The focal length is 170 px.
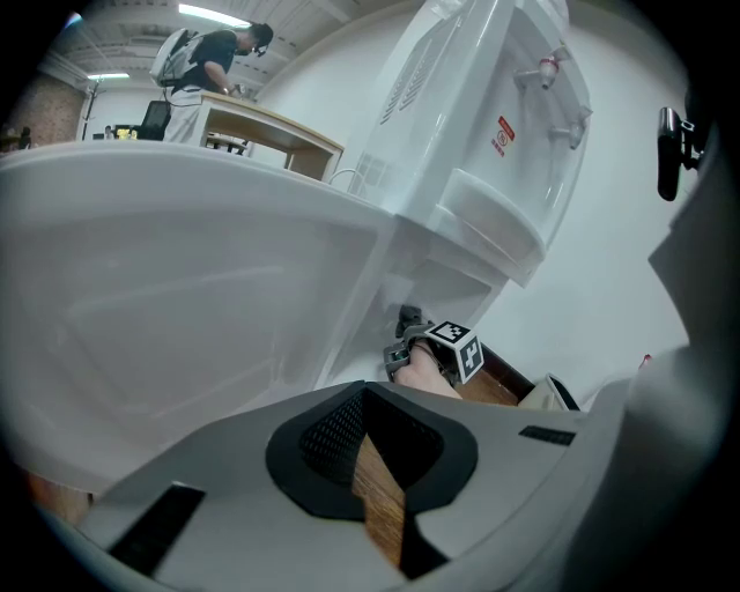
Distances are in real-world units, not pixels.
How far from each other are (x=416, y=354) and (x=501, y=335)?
2.174 ft

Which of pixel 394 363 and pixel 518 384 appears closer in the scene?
pixel 394 363

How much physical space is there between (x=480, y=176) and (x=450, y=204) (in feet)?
0.18

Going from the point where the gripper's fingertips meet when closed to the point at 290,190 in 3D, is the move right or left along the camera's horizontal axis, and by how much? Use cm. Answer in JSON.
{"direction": "left", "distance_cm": 4.2}

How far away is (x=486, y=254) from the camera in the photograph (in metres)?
0.18

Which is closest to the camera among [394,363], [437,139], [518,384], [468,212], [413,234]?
[437,139]

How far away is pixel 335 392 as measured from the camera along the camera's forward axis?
0.292 ft

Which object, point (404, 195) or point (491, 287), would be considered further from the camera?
point (491, 287)

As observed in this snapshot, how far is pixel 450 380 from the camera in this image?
0.782ft

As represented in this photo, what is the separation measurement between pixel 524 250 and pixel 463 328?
14.9cm

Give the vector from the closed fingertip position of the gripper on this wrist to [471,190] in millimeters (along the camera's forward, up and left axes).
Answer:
(22, 149, -87)

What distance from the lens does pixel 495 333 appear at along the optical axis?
0.67 meters

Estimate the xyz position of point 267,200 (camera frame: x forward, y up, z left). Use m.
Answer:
(0.063, 0.040, 0.043)

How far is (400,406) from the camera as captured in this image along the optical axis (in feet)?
0.24

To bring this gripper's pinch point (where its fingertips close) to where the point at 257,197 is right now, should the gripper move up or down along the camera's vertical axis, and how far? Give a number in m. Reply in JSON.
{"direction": "up", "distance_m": 0.093}

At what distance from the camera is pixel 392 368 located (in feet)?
0.90

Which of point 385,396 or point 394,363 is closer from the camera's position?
point 385,396

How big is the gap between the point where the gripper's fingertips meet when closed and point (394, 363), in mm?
178

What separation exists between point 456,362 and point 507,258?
0.16 meters

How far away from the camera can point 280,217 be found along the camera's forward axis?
0.07 metres

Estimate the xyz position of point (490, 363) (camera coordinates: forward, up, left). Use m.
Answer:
(0.699, -0.335, -0.590)

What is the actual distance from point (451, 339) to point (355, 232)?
21.3cm

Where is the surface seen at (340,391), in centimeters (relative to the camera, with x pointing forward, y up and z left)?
(9.1, -5.6, 1.5)

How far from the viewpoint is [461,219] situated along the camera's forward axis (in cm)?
15.3

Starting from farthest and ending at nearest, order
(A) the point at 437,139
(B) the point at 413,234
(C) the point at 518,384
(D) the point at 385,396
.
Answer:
(C) the point at 518,384 → (B) the point at 413,234 → (A) the point at 437,139 → (D) the point at 385,396

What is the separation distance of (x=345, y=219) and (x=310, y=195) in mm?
34

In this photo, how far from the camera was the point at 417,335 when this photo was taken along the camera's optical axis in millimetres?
280
